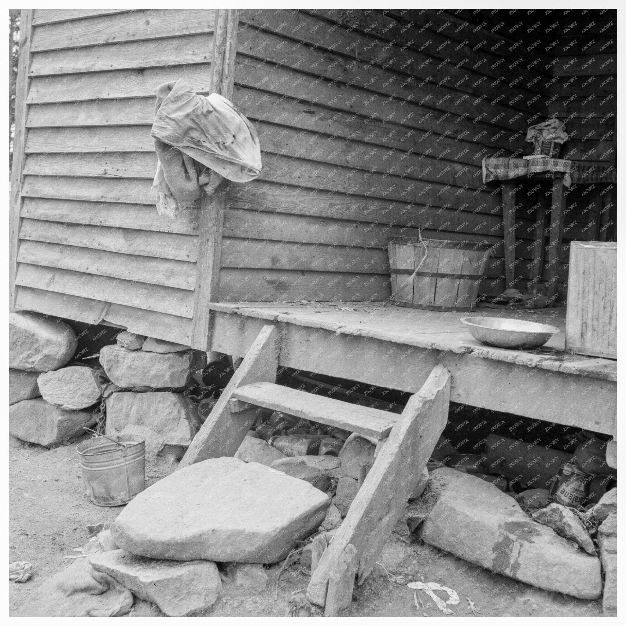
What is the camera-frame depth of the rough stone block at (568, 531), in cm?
273.2
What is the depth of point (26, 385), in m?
5.461
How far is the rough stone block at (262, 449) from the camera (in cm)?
419.9
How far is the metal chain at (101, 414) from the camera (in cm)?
525.8
